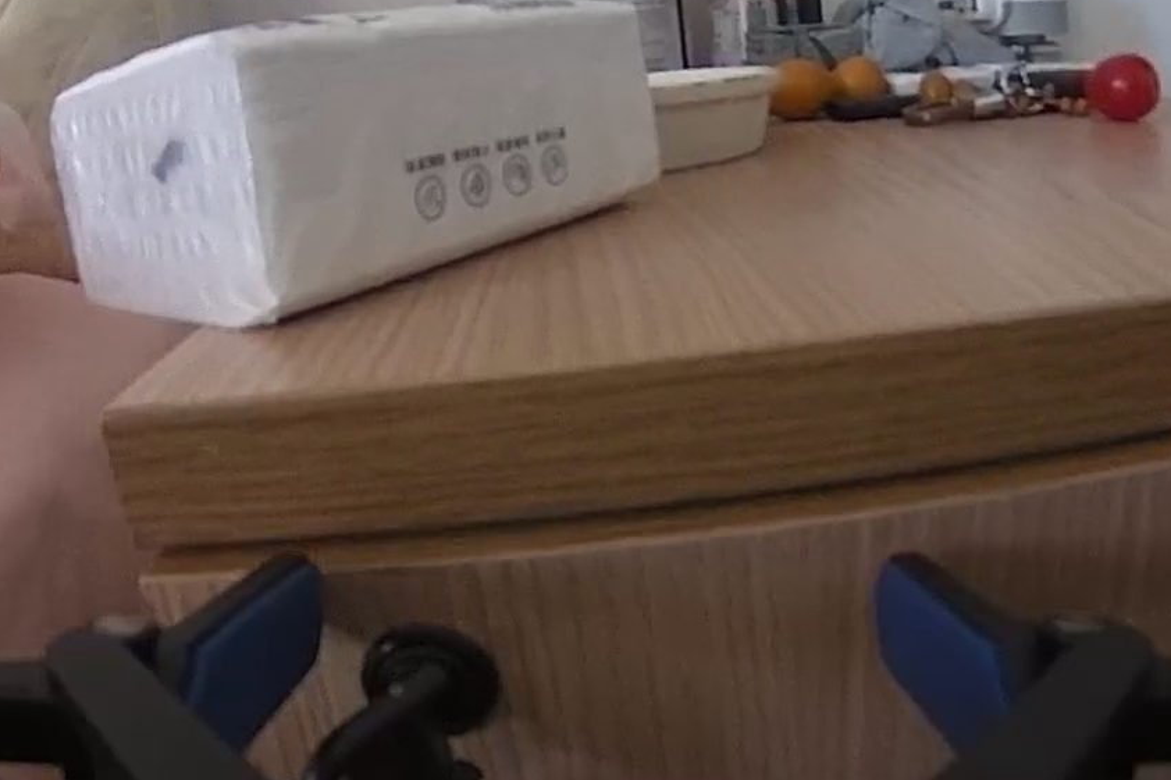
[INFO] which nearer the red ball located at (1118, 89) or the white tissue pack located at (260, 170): The white tissue pack.
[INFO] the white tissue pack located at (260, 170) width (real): 5.5 cm.
